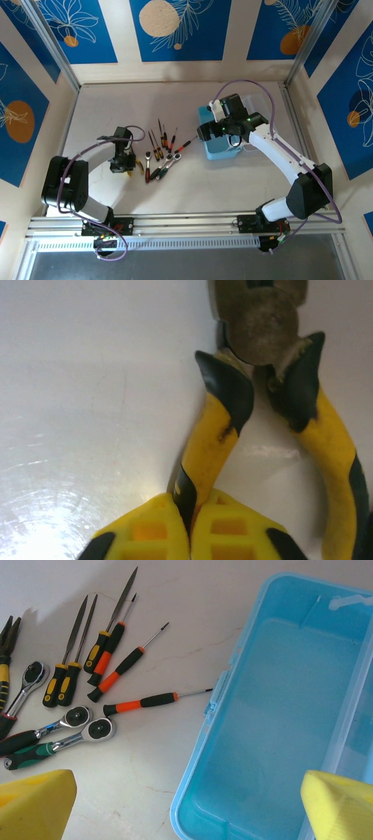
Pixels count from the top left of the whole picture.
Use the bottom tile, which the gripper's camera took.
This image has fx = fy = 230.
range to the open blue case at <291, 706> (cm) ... 26.0
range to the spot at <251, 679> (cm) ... 27.4
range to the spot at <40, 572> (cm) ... 36.7
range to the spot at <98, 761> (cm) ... 28.8
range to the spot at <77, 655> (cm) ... 32.0
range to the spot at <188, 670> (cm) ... 29.3
